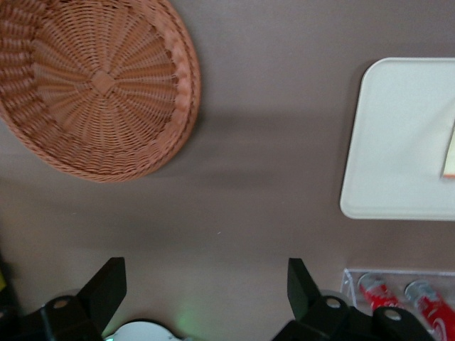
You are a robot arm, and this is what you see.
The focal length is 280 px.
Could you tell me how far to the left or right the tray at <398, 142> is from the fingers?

right by 0.288 m

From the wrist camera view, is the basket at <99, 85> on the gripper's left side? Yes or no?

yes

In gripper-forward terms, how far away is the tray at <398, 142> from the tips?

0.293 m

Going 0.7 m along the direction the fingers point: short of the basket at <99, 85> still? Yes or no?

no

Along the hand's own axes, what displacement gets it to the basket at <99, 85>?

left by 0.182 m, then up by 0.142 m, then forward by 0.279 m

